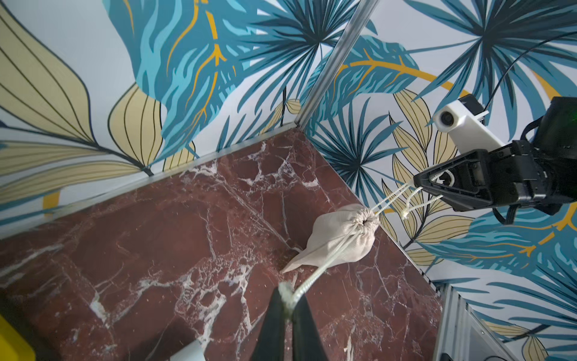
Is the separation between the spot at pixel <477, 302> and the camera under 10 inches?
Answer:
nope
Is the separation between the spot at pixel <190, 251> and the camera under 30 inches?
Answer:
yep
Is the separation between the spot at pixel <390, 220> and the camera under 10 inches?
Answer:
nope
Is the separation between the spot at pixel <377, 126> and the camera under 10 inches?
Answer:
nope
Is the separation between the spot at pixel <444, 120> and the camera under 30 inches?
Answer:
yep
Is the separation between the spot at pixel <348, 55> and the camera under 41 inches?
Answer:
yep
